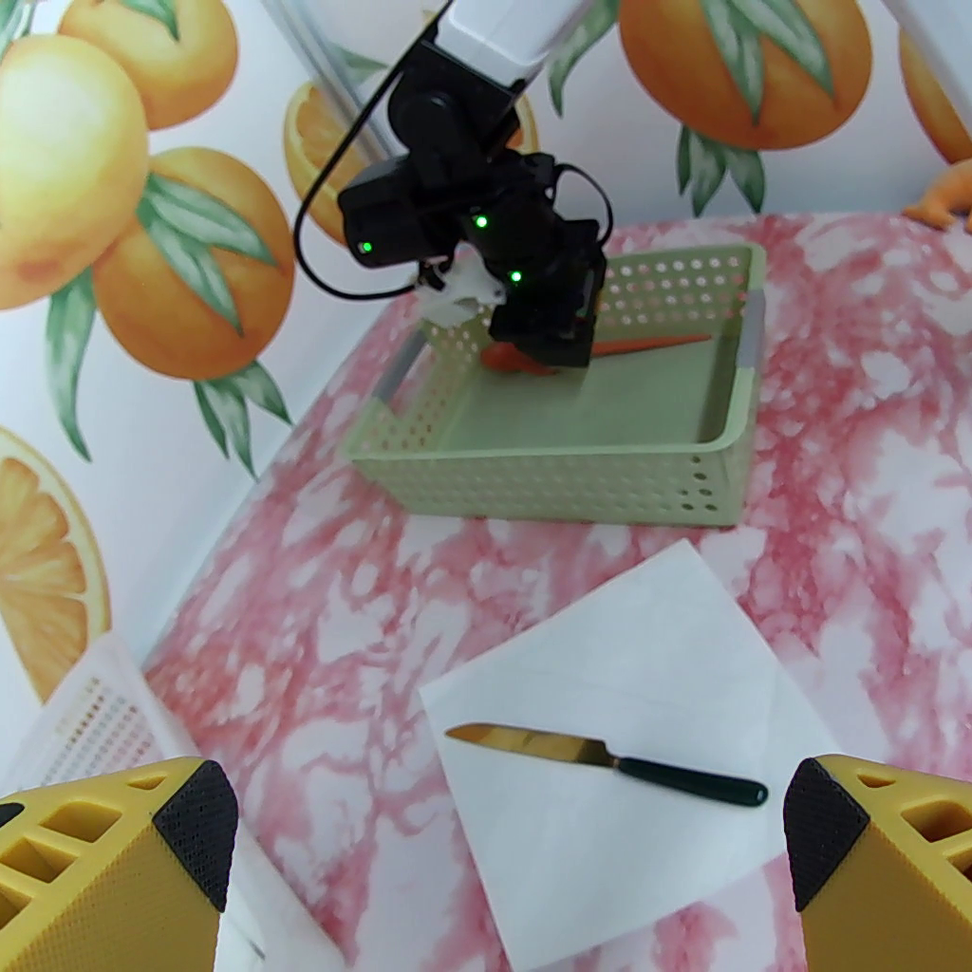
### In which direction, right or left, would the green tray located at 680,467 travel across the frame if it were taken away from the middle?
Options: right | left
right

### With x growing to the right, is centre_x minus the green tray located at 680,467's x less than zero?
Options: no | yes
yes

